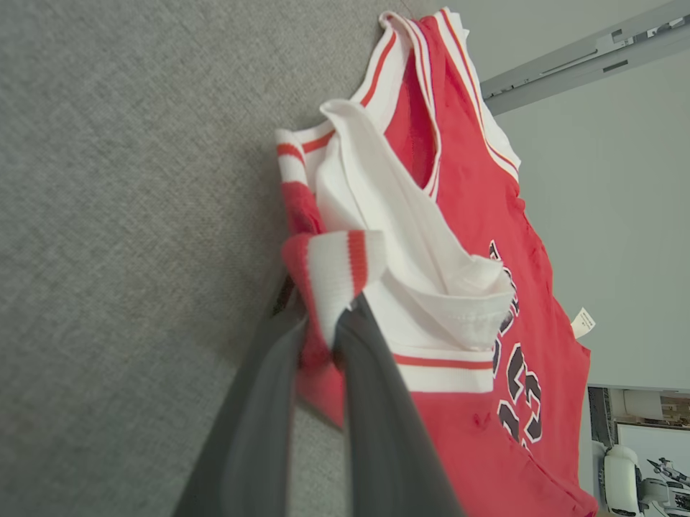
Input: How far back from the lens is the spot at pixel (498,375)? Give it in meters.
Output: 0.233 m.
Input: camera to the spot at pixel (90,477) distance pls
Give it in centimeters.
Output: 7.5 cm.
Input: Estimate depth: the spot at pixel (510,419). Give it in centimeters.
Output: 24.4 cm.
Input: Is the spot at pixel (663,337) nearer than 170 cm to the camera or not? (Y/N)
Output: Y.
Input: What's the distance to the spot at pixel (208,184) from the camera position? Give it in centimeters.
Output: 9.9 cm.
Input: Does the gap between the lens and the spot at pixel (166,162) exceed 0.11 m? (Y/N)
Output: N.
